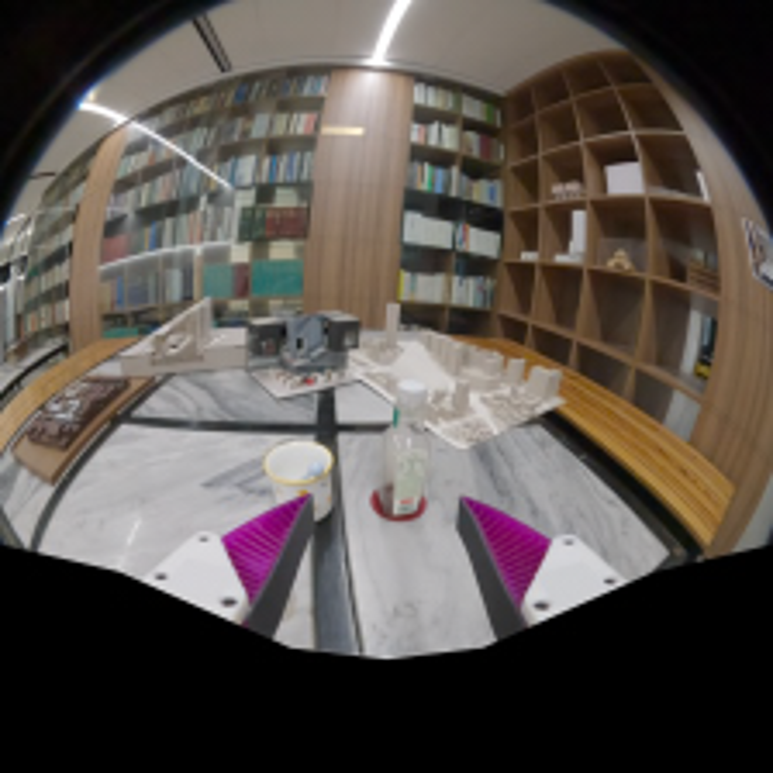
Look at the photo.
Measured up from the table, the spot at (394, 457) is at 11.7 cm.
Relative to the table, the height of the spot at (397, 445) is 13.5 cm.
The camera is 34.7 cm above the table.
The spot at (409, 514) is 0.0 cm above the table.
